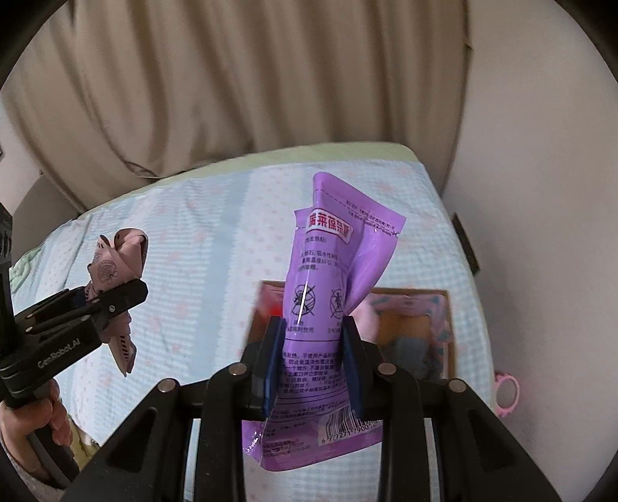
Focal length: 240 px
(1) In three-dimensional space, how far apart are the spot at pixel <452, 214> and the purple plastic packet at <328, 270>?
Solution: 0.836 m or so.
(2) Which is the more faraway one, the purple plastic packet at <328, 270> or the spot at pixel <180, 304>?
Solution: The more distant is the spot at pixel <180, 304>.
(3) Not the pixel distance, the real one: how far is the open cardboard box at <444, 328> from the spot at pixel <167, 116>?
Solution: The distance is about 0.999 m.
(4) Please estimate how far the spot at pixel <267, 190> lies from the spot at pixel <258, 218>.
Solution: roughly 0.106 m
